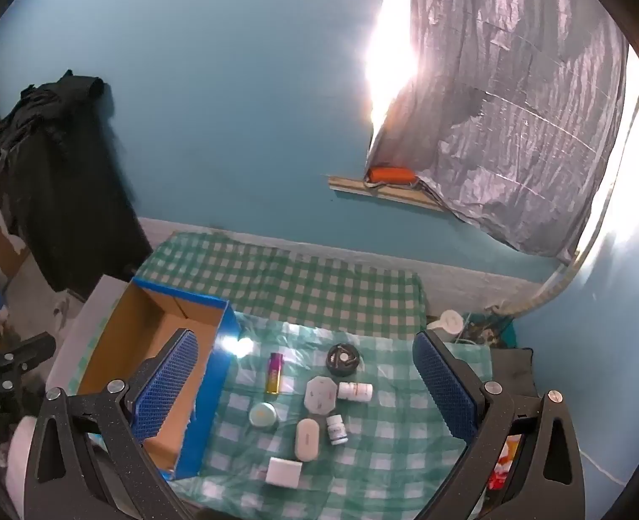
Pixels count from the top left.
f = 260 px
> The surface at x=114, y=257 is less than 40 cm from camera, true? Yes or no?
no
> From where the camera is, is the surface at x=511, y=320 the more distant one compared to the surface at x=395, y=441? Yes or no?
yes
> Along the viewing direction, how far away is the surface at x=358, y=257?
Roughly 102.5 cm from the viewpoint.
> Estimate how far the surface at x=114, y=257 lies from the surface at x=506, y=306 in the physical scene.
Around 201.4 cm, point to point.
